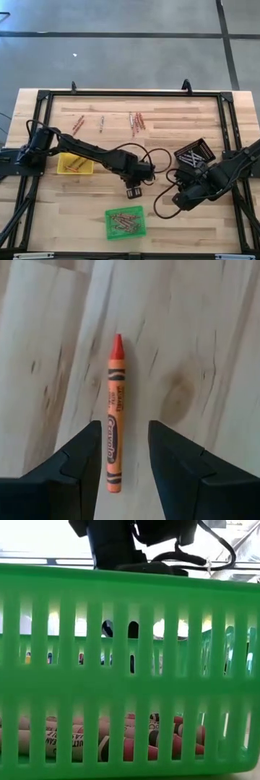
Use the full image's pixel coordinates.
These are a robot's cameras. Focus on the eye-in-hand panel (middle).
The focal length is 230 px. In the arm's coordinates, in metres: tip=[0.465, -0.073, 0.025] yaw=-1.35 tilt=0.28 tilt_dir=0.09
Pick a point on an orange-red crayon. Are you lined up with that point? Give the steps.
Orange-red crayon: pixel (115, 404)
Where the gripper would land: (122, 422)
Offset right in the picture ≈ -0.004 m
Offset up in the picture ≈ 0.010 m
Picture right, in the arm's axes = (cos(yaw), sin(yaw)) = (cos(-1.35), sin(-1.35)) = (0.219, -0.976)
Picture up, in the arm's axes = (-sin(yaw), cos(yaw)) = (0.976, 0.219)
Move = offset right × picture right + offset up × picture up = -0.004 × (0.219, -0.976) + 0.010 × (0.976, 0.219) = (0.009, 0.006) m
New position = tip + move = (0.465, -0.073) + (0.009, 0.006) = (0.474, -0.067) m
Distance to move = √(0.009² + 0.006²) = 0.011 m
Lined up (within 0.02 m)? 0.011 < 0.02, so yes
